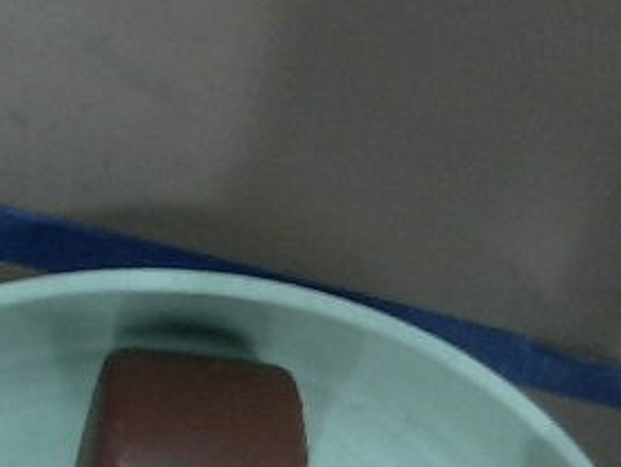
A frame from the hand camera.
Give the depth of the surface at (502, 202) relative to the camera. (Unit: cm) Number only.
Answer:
18.5
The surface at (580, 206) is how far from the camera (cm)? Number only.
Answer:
18.8
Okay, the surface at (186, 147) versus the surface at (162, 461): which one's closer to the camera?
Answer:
surface at (162, 461)
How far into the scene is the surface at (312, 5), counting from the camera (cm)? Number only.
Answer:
16.8
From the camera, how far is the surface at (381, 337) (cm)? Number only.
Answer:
16.1
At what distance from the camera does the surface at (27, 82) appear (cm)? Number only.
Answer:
16.3
